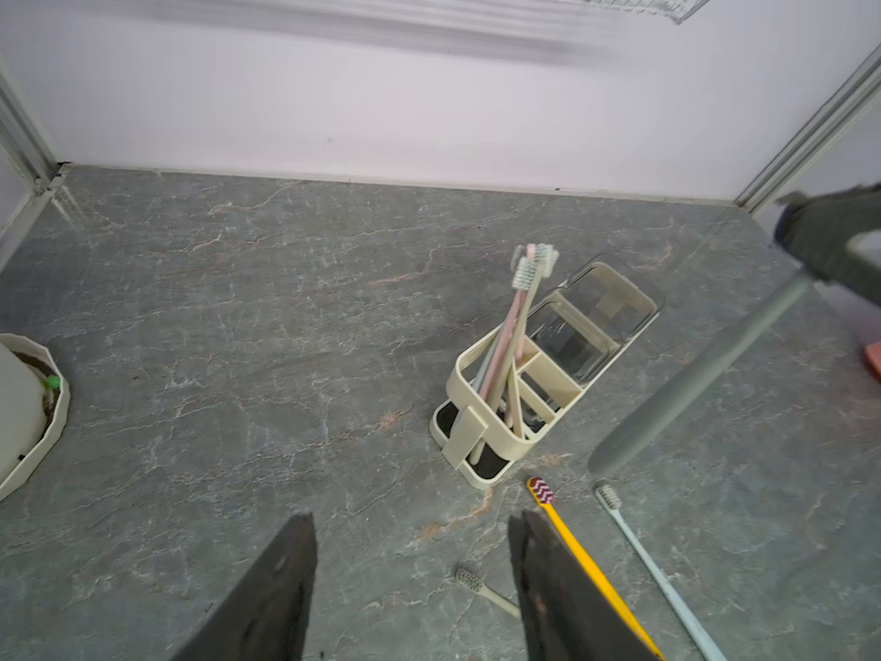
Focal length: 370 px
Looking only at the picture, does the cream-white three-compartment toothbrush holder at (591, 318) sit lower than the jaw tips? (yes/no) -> no
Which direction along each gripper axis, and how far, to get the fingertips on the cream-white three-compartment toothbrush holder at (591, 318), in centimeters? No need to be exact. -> 17 cm right, 6 cm down and 25 cm forward
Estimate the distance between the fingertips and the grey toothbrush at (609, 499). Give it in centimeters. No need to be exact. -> approx. 33 cm
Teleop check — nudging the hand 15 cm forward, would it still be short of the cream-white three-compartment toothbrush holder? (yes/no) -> yes
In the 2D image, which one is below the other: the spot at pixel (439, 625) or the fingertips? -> the spot at pixel (439, 625)
